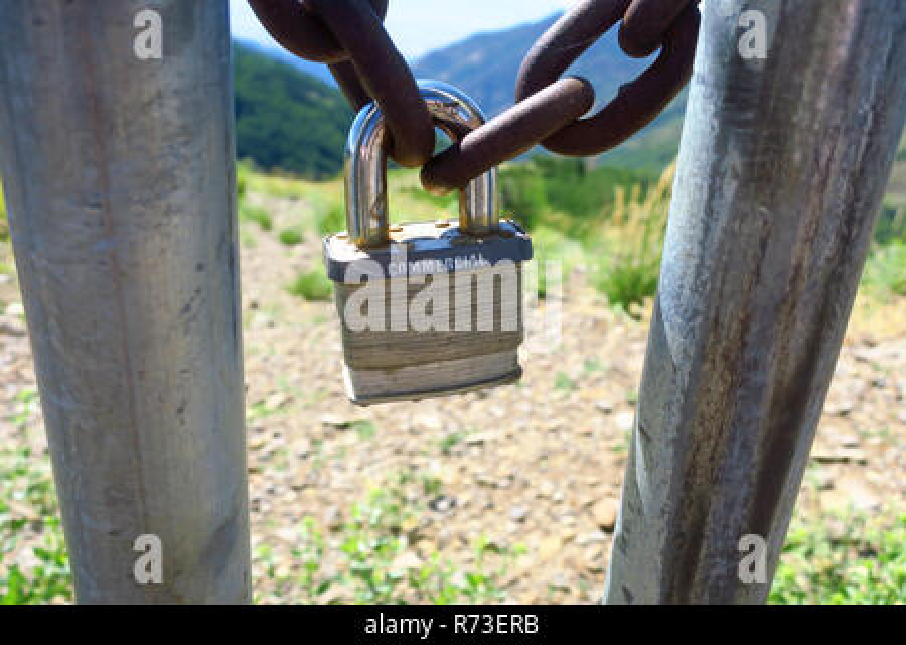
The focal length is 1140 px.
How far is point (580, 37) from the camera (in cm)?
26.7
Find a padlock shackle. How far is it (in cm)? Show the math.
Pixel: (375, 168)
Endpoints: (347, 200), (484, 121)
Apparent size = √((484 - 347)² + (200 - 121)²) = 158 px
True size ≈ 4.0 cm
Distance from the camera = focal length × true size / apparent size = 1140 × 4.0 / 158 = 28.9 cm
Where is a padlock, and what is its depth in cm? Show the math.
Pixel: (425, 275)
Endpoints: (421, 81), (433, 396)
Apparent size = √((433 - 421)² + (396 - 81)²) = 315 px
True size ≈ 8.2 cm
Distance from the camera = focal length × true size / apparent size = 1140 × 8.2 / 315 = 29.7 cm
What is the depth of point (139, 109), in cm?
22.6
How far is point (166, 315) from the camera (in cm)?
24.1
